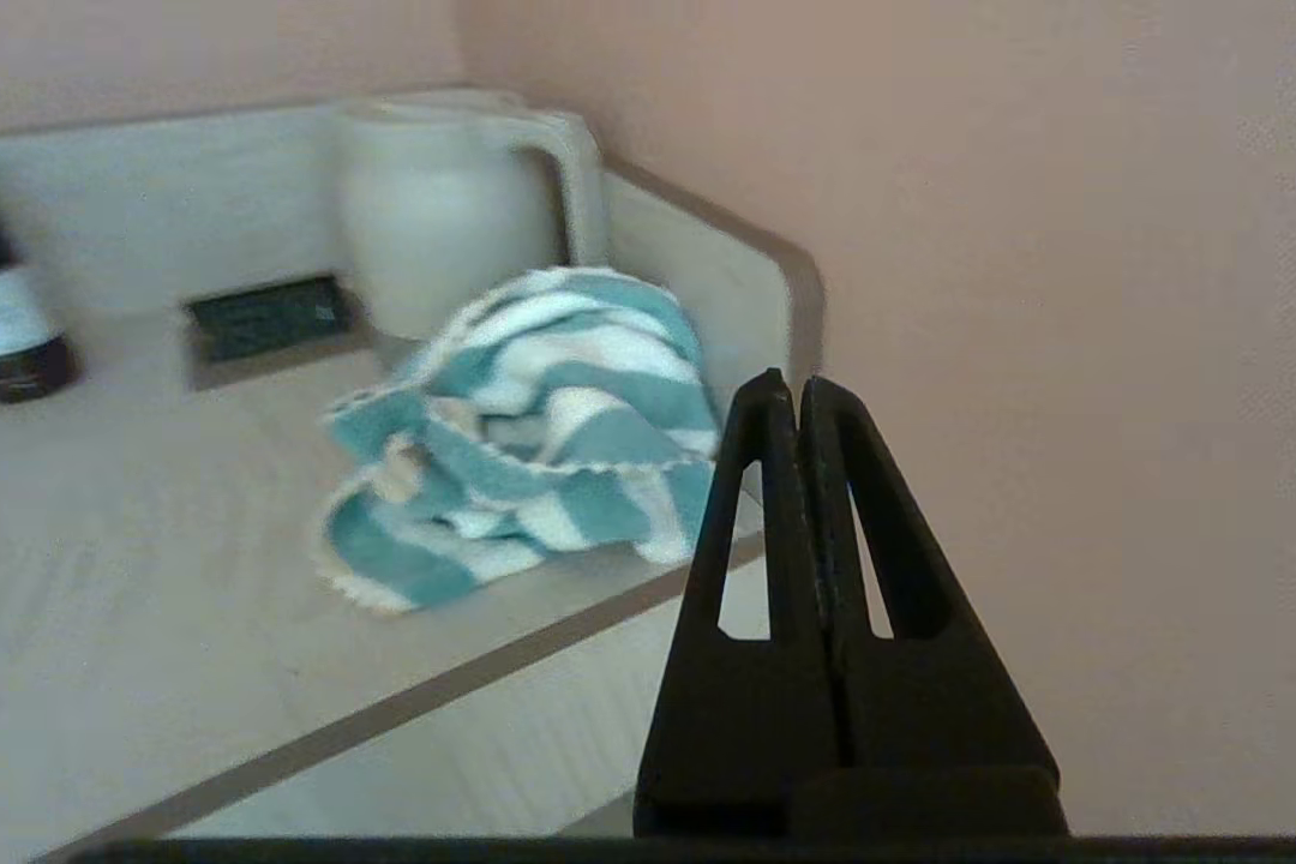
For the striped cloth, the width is 18.3 cm.
